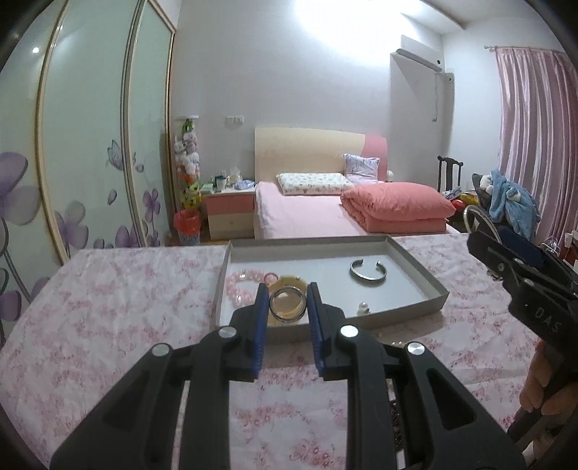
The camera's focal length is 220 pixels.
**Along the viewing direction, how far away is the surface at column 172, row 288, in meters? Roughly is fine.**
0.3

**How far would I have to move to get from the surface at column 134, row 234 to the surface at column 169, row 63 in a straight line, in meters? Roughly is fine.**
1.7

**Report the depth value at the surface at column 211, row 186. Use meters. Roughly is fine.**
1.9

